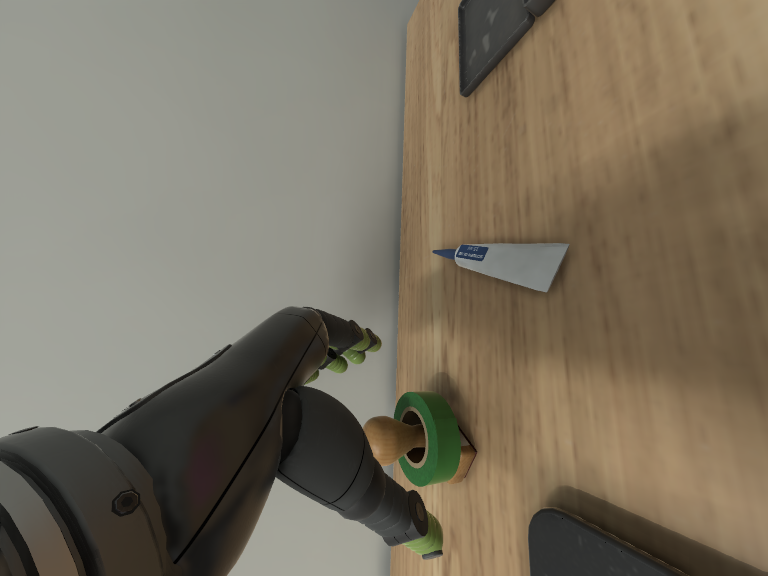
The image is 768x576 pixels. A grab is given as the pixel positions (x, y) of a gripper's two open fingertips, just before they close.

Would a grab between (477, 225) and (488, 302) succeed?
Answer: Yes

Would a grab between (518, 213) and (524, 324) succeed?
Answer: Yes

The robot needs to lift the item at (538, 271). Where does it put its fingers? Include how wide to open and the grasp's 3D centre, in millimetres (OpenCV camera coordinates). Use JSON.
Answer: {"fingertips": [[497, 294], [516, 227]], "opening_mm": 47, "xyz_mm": [83, -18, 186]}

